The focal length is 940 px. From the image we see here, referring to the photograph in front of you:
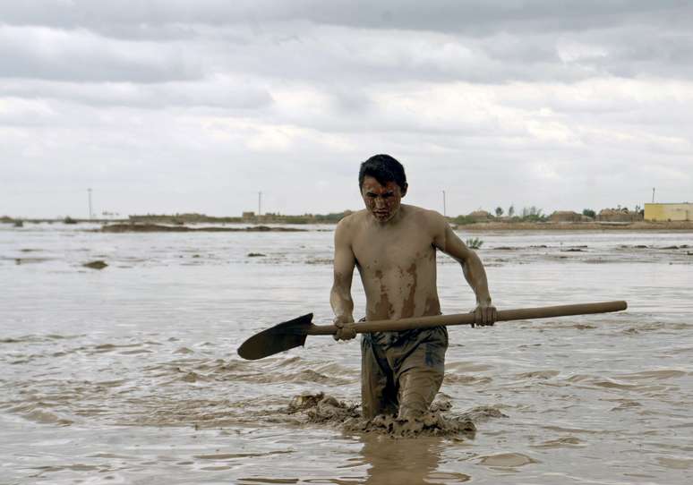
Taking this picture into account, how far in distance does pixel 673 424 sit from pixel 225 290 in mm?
10633

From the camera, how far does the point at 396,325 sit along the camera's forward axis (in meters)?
5.03

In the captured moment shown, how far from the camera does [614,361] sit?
770 centimetres

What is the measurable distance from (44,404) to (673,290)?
10315mm

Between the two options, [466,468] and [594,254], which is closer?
[466,468]

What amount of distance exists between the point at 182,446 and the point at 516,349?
420 centimetres

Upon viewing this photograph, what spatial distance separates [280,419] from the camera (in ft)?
19.7

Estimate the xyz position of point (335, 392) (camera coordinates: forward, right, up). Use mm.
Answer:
(7008, -84, -1123)

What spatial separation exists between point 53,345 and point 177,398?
303 cm

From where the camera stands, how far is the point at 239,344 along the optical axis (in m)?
9.29

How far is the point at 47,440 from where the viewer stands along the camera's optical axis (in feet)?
17.8

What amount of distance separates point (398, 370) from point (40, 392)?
9.98ft

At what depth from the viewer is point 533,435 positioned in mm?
5293

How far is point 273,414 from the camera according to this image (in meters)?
6.20

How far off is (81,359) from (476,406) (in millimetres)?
4018

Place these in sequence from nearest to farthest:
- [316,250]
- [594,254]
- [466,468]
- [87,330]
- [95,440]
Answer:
[466,468], [95,440], [87,330], [594,254], [316,250]

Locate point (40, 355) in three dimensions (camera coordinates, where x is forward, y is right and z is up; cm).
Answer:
(870, -284, -105)

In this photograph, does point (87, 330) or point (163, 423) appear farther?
point (87, 330)

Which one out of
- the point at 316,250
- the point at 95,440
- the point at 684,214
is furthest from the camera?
the point at 684,214

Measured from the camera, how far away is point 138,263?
23.8 m

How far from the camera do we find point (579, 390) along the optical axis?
21.7 ft

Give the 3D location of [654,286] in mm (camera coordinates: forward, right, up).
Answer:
(14773, 4857, -700)
